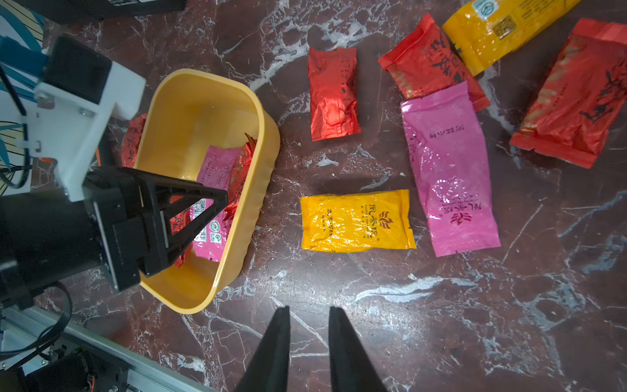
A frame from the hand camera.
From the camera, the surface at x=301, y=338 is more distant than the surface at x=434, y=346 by 4.6 centimeters.
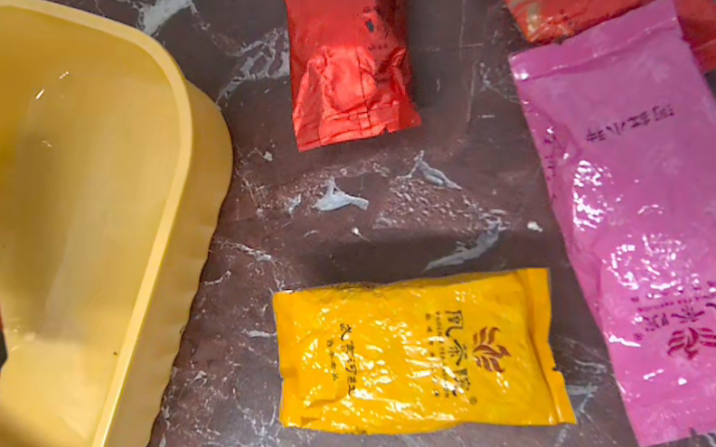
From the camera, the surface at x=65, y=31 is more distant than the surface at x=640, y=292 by 4.6 centimeters.
